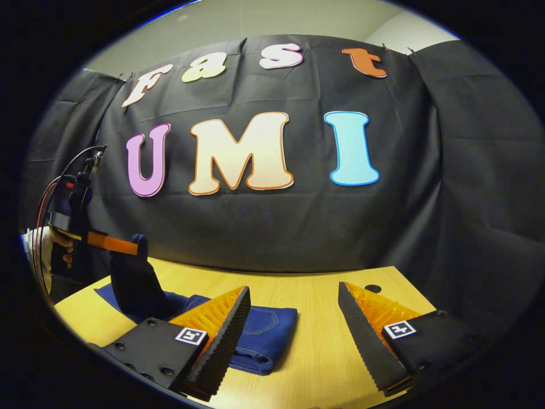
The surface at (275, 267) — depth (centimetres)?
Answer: The surface at (275, 267) sits about 65.8 cm away.
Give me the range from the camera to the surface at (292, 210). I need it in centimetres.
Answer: Looks like 60.7 cm.
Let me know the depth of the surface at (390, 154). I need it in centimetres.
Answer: Around 53.9 cm.
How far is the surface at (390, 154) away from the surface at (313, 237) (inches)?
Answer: Estimated: 17.7 in.
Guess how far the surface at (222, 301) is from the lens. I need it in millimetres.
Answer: 113 mm.
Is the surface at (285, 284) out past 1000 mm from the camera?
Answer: no
